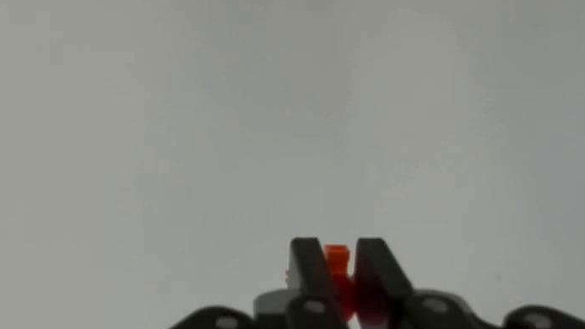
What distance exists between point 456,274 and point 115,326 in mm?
144

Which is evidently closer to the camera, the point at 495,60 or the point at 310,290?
the point at 310,290

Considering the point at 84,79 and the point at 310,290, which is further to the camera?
the point at 84,79

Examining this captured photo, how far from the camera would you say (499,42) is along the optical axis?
0.25m

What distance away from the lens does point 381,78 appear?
24.8cm

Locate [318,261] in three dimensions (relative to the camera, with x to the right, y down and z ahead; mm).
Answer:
(6, 24, 152)

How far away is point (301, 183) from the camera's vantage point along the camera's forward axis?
252 mm

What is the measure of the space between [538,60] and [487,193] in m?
0.05

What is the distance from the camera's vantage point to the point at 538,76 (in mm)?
251

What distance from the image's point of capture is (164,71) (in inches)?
9.58

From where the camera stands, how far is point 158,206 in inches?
9.85

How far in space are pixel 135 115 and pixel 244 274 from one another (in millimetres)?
79

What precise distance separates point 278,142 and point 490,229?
92 millimetres

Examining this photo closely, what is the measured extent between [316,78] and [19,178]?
0.13m

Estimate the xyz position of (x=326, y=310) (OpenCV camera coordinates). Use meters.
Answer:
(0.007, 0.030, 0.126)

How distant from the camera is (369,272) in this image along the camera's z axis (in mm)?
153

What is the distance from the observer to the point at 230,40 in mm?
243

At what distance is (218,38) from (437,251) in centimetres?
12.3

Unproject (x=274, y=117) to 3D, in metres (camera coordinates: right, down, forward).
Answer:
(-0.007, -0.018, 0.248)

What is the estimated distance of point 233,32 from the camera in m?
0.24
